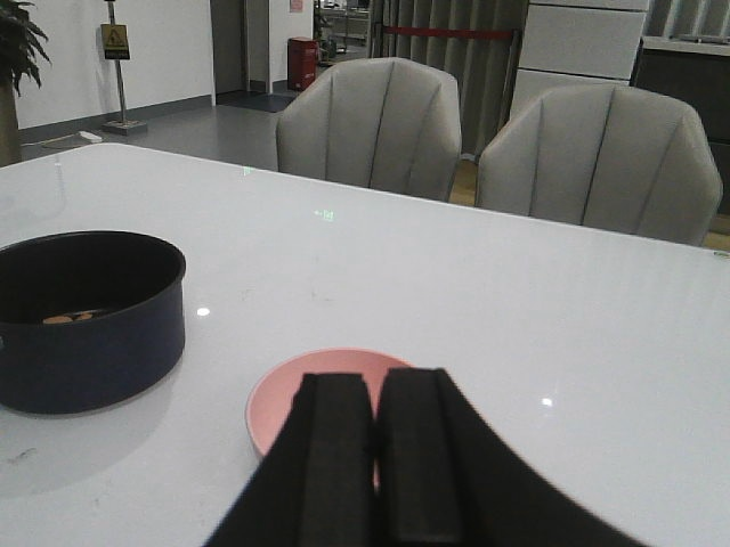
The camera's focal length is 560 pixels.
> How far into the scene is pixel (595, 271), counting from the camera?
approximately 727 millimeters
> Next, the distance between pixel (293, 521) and pixel (532, 111).
approximately 1242 millimeters
> Tell me the distance from the viewpoint to pixel (638, 272).
approximately 731 millimeters
> In terms of depth, which comes first from the camera: pixel (615, 410) or pixel (527, 466)?
pixel (527, 466)
> Depth estimate for pixel (350, 441), please.
approximately 86 millimeters
> Of pixel (293, 521) and pixel (532, 111), is the latter farther from the camera? Yes or no?
yes
> What's the length of the vector from pixel (527, 466) to pixel (350, 441)?
approximately 26 millimeters
